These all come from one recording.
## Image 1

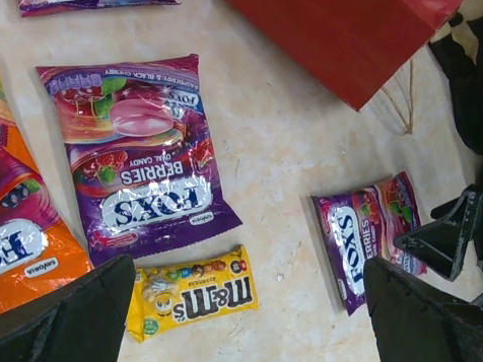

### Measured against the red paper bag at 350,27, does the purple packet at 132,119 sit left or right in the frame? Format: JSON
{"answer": "left"}

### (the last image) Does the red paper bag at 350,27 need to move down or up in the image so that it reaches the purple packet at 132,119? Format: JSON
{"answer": "down"}

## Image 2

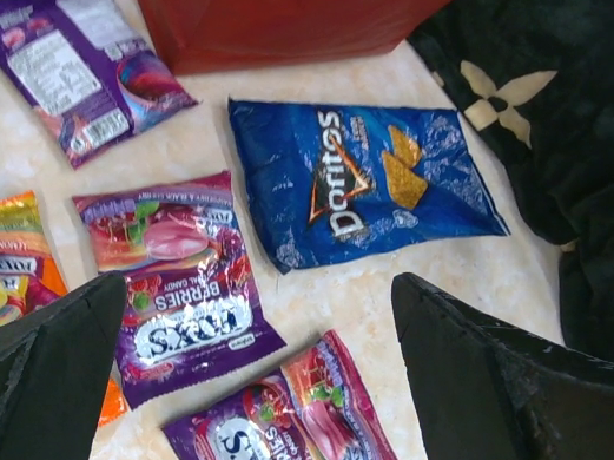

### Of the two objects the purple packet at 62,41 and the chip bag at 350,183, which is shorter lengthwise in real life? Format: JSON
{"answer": "purple packet"}

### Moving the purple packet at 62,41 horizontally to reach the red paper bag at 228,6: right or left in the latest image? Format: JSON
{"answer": "right"}

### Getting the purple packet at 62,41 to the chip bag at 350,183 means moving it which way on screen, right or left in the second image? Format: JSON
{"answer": "right"}

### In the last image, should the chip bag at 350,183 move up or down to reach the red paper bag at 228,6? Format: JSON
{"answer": "up"}

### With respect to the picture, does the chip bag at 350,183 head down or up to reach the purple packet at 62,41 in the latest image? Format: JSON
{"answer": "up"}

